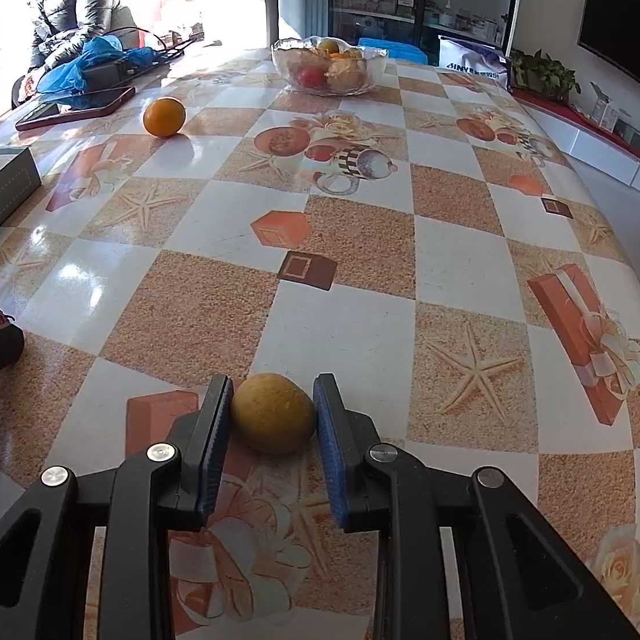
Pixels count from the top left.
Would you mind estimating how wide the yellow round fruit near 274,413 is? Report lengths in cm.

Approximately 2.8 cm.

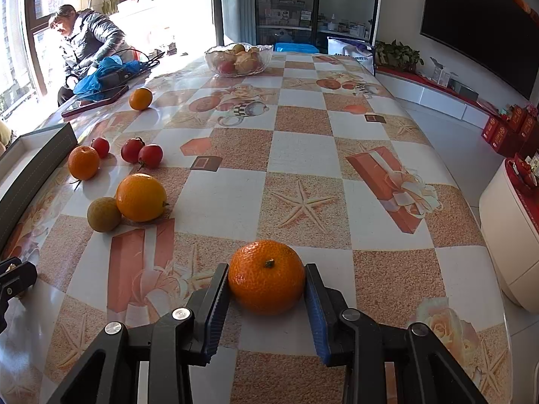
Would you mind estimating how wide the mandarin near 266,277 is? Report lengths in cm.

Approximately 3.5 cm.

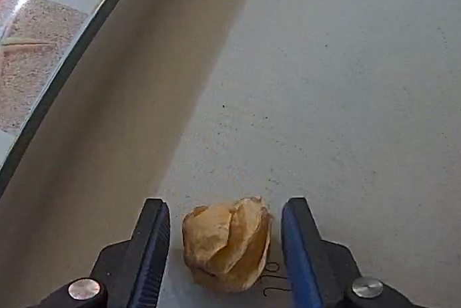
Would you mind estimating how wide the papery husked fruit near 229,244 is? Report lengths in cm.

Approximately 2.6 cm.

